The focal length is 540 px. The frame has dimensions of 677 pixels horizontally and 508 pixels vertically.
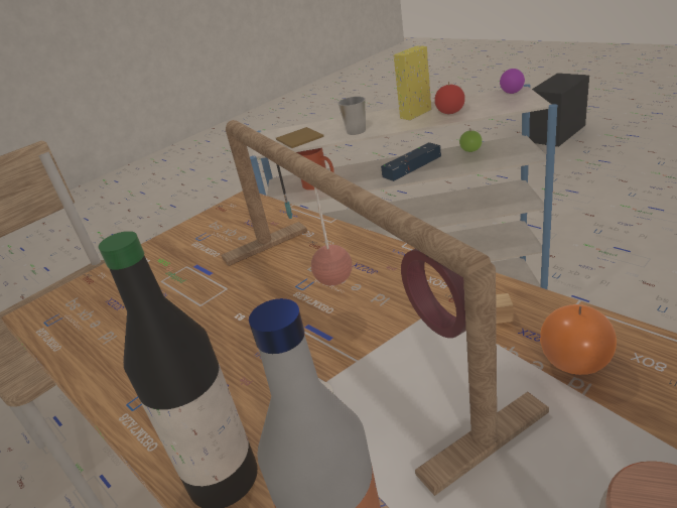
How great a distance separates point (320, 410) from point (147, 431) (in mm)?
404

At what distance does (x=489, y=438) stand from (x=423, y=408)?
0.308 feet

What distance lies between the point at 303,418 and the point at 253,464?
0.902 feet

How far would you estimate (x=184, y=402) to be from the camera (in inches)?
18.81

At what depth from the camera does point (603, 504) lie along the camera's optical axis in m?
0.370

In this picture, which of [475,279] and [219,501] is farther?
[219,501]

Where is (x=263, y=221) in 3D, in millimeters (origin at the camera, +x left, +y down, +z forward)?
(132, -58, 956)

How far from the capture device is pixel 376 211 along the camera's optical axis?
1.789ft

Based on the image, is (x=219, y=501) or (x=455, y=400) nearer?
(x=219, y=501)

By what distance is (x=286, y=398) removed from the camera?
1.090ft

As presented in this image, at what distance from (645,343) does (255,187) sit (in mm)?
621

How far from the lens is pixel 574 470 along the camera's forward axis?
0.526m

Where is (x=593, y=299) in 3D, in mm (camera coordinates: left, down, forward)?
(-878, 157, 1851)

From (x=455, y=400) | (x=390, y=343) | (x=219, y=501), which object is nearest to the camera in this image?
(x=219, y=501)

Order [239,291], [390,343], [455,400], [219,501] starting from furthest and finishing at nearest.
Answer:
[239,291], [390,343], [455,400], [219,501]

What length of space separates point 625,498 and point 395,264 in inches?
21.62

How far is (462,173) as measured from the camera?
147.3 cm

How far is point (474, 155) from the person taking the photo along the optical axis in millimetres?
1560

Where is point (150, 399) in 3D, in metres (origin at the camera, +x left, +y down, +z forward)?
(0.163, 0.126, 0.474)

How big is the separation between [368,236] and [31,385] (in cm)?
86.2

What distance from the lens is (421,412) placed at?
61.6 centimetres

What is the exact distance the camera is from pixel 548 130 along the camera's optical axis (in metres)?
1.415
